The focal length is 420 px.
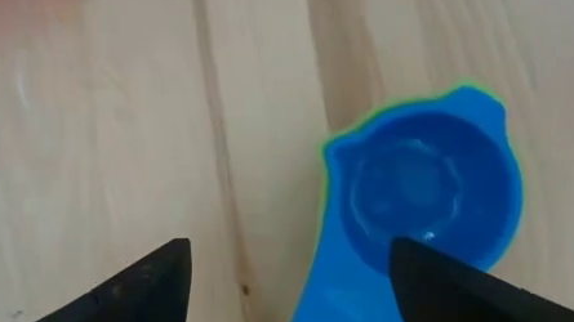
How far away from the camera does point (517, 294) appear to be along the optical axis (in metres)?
0.075

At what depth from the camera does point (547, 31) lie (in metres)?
0.198

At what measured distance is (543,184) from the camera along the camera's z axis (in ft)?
0.617

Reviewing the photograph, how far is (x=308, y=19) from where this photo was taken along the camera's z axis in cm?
18.2

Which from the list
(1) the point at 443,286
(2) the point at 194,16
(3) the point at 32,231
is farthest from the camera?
(2) the point at 194,16

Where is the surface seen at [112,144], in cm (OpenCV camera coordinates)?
(-7.0, -0.6, 16.3)

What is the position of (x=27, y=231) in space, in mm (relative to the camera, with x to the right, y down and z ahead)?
(-102, 27, 154)

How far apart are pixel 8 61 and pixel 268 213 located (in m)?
0.122

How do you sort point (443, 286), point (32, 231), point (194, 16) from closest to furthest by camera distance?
point (443, 286) → point (32, 231) → point (194, 16)

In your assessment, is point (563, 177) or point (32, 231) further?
point (563, 177)

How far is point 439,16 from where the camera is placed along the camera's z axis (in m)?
0.191

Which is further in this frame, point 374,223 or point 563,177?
point 563,177

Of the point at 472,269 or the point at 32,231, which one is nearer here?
the point at 472,269

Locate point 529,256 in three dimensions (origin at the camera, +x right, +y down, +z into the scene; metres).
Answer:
(0.103, 0.041, 0.183)

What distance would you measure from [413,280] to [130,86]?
0.130 m

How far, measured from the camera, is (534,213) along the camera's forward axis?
0.610 ft

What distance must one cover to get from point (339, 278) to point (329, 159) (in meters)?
0.040

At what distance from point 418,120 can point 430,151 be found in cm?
2.1

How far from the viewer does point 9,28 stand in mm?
164

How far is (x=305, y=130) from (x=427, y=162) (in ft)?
0.162

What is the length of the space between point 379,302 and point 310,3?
0.407ft

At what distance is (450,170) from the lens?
0.511 ft

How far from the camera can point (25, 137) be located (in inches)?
6.26
